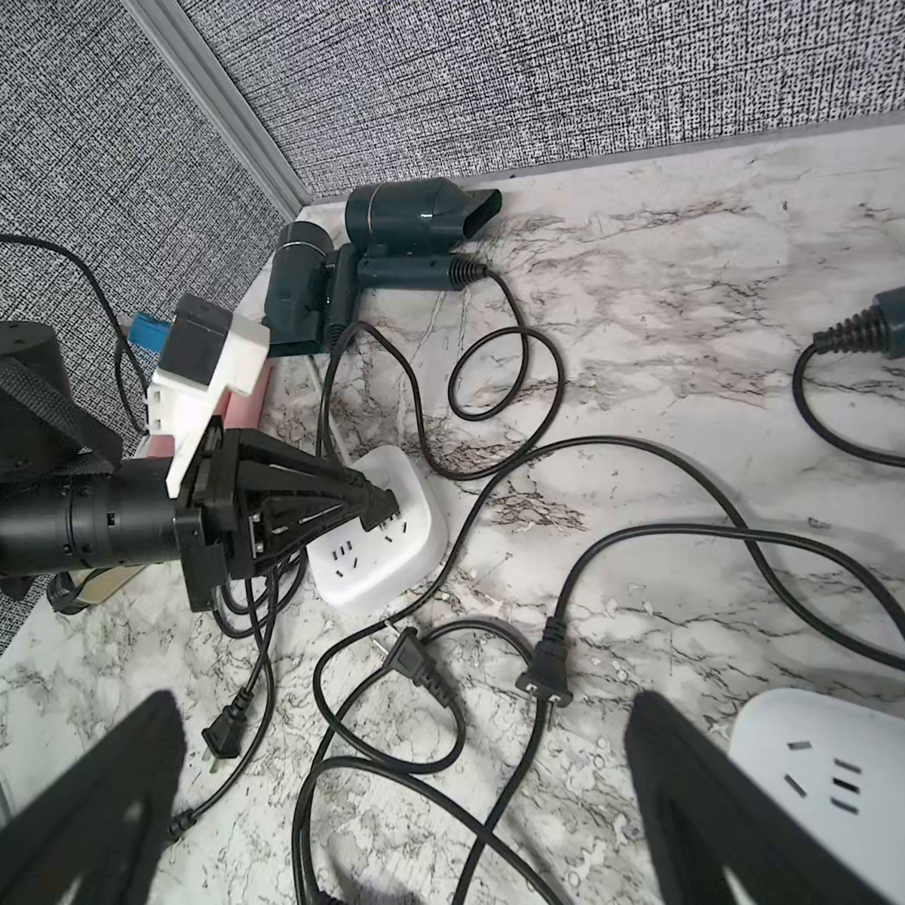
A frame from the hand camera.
If your gaze crosses the photo side to side and lands on the plug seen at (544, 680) later than the white power strip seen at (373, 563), which edge is it heading toward, right or left?
right
Turn the photo upside down with a half-turn. Is the white power strip then to the left or right of the plug?
right
